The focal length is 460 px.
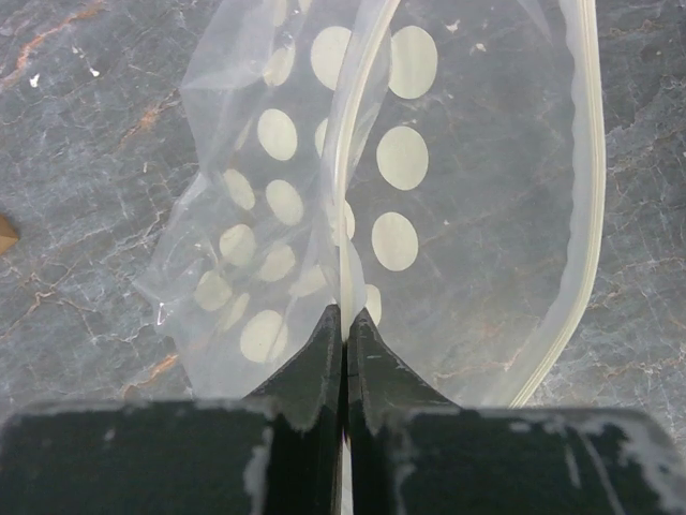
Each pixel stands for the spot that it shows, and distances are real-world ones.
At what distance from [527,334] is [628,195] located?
116 millimetres

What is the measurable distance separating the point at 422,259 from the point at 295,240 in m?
0.09

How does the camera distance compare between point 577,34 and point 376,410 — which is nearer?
point 376,410

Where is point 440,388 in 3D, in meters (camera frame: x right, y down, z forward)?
(0.065, 0.088, 0.307)

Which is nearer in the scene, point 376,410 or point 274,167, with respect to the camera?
point 376,410

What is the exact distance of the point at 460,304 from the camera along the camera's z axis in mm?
310

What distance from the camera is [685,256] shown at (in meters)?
0.30

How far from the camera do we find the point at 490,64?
32.3 centimetres

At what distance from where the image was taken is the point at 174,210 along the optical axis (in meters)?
0.33

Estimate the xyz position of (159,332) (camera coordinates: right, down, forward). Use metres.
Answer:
(-0.129, 0.052, 0.326)

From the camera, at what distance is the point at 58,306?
334 mm

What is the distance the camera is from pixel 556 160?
0.32 metres

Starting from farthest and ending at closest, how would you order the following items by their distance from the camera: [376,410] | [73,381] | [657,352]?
[73,381]
[657,352]
[376,410]

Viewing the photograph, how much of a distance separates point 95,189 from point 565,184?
13.17 inches

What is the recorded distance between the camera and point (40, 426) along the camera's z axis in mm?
33

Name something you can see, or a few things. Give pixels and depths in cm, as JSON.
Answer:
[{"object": "zipper", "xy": [593, 215], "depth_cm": 31.0}]

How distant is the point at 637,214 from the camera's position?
1.004ft

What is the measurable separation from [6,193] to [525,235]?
0.38 m
